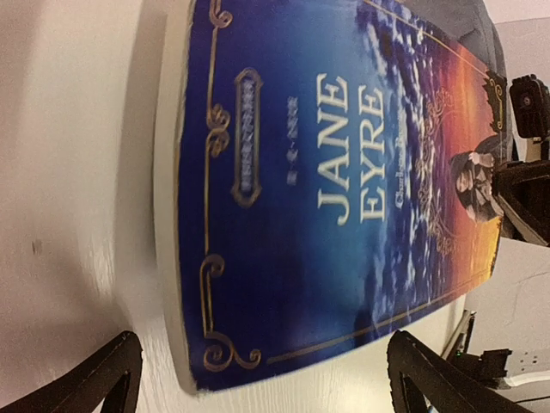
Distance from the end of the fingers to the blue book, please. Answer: 2.1 inches
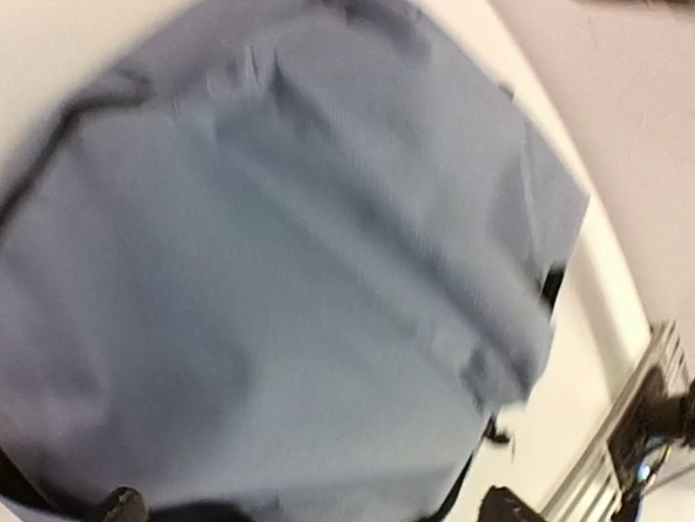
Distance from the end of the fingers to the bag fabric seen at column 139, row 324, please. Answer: 5.1 inches
